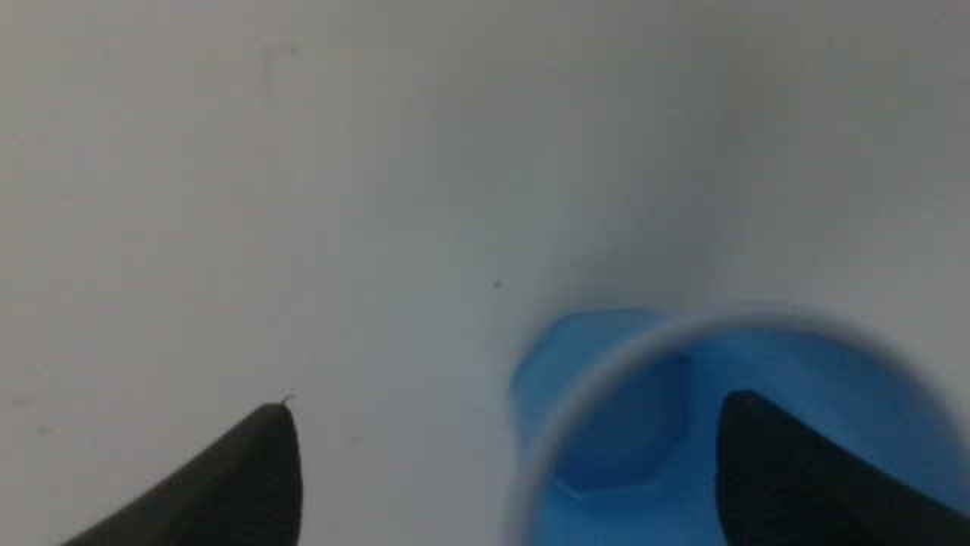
### Give the along-axis distance from the fingertip plane to the cup at x=608, y=385. Tell me briefly.
Something like 5 centimeters.

### How much do the fingers need to go left or right to get in line with the cup at x=608, y=385? Reply in plain English.
3 centimeters to the right to line up with the cup at x=608, y=385.

